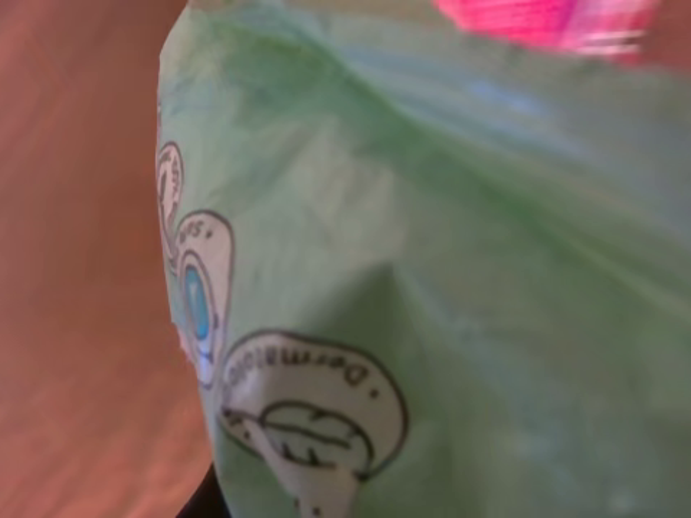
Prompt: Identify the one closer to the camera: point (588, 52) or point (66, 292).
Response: Point (588, 52)

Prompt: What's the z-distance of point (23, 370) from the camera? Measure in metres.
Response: 0.273 m

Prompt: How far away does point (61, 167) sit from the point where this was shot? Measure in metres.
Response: 0.244 m

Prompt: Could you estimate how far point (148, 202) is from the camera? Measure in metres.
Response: 0.242 m

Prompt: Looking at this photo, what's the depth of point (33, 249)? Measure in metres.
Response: 0.256 m

